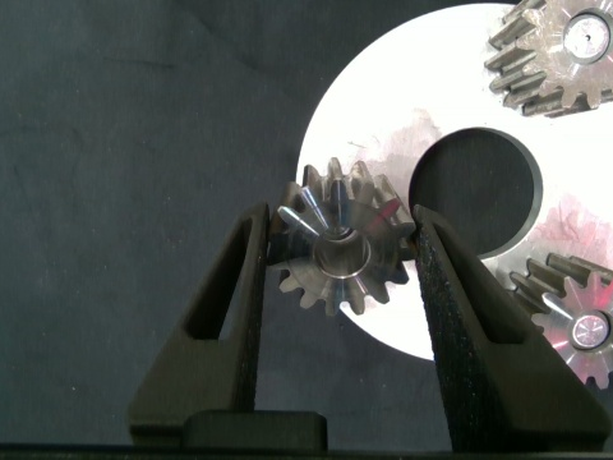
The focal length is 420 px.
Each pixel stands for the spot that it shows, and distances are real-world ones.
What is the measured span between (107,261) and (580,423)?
17.3 cm

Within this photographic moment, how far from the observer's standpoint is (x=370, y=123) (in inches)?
6.17

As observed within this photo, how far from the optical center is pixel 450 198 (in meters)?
0.166

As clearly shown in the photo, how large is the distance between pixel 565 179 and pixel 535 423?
0.124 meters

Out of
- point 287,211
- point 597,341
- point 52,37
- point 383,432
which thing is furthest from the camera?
point 383,432

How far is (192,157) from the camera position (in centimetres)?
16.9

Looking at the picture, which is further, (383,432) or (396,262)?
(383,432)

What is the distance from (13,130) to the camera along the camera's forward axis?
17.1 cm

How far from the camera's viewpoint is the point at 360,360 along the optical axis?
18.2 centimetres

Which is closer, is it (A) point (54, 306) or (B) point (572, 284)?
(B) point (572, 284)

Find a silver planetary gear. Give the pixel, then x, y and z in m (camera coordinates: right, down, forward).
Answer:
(337, 262), at (0.009, 0.009, 0.116)

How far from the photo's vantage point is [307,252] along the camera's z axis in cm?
11.7

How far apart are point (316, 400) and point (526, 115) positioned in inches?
5.71

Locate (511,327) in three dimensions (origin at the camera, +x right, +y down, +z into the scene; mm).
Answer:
(41, 19, 82)

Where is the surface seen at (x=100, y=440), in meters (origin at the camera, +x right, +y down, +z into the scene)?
(-0.097, 0.099, 0.194)

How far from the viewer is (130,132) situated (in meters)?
0.169

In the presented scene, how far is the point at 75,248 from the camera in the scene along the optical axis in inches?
7.01

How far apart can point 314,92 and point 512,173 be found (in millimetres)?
84
